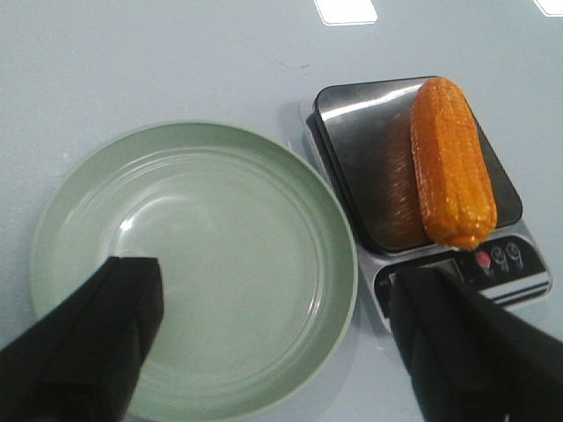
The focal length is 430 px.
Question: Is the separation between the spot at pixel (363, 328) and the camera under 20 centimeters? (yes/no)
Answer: no

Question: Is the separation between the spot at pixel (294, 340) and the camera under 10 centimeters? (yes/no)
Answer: no

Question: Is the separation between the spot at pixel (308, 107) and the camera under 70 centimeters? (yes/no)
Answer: yes

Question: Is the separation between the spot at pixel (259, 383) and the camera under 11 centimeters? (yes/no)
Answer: no

